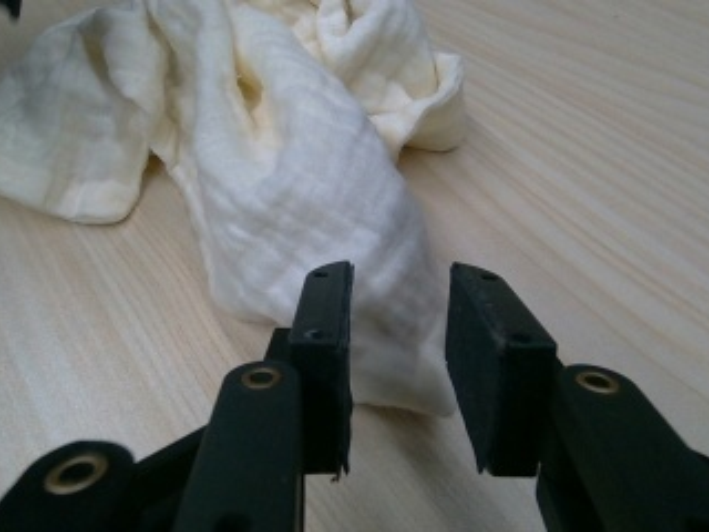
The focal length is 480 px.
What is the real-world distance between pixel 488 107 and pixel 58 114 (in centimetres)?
16.2

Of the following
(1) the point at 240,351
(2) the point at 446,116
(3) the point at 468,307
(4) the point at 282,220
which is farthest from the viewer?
(2) the point at 446,116

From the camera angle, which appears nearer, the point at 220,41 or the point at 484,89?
the point at 220,41

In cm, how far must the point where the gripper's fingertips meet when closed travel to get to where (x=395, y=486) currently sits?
5.0

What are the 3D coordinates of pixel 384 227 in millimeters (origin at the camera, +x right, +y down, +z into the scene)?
(6, -8, 102)

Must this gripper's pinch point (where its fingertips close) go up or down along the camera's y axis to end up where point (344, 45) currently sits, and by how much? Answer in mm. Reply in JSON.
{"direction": "up", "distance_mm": 77}

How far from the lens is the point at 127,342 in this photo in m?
0.144

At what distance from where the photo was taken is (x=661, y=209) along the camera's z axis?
6.57 inches

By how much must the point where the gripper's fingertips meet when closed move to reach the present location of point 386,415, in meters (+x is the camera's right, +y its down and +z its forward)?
(0.001, 0.034, 0.019)

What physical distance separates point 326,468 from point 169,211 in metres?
0.125

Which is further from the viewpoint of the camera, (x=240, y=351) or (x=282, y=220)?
(x=240, y=351)

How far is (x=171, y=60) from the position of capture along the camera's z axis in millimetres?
168

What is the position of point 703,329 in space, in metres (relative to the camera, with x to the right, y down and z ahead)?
(0.104, 0.019, 0.143)

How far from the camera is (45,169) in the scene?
17.3 cm

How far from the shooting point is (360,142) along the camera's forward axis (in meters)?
0.127

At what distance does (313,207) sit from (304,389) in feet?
0.187

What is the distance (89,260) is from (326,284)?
113 mm

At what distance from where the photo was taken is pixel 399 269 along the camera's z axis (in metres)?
0.100

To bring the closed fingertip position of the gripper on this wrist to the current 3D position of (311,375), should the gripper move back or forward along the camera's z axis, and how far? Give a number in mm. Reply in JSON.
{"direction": "back", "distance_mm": 42}

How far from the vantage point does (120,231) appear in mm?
166

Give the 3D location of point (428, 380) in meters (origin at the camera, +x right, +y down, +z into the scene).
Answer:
(0.016, 0.025, 0.106)

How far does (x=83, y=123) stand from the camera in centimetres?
16.9

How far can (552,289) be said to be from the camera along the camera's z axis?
5.93 inches

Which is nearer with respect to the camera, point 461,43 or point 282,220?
point 282,220

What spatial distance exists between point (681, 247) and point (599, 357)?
5.4 centimetres

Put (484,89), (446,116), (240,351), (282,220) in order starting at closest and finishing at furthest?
(282,220) → (240,351) → (446,116) → (484,89)

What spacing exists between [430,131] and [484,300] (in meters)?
0.103
